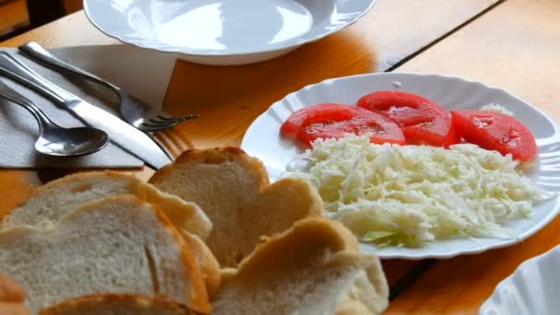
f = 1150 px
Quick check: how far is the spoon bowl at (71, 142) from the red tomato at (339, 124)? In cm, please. 17.8
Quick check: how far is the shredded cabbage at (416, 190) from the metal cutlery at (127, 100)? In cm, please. 23.2
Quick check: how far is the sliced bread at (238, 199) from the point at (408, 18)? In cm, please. 37.0
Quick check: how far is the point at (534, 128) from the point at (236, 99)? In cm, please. 21.4
